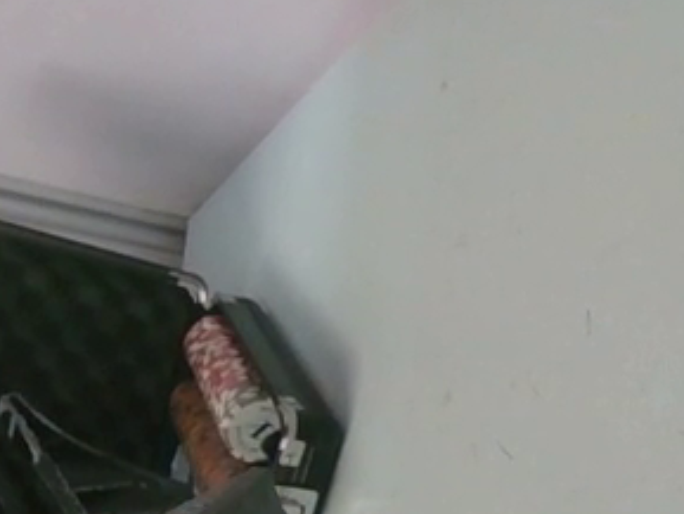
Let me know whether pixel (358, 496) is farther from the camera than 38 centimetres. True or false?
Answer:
true
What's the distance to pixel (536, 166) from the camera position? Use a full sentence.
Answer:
The depth of pixel (536, 166) is 41.6 centimetres.
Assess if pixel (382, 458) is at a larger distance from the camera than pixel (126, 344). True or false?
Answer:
false
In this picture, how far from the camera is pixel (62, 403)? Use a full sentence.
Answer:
Looking through the camera, pixel (62, 403) is about 73.2 centimetres away.
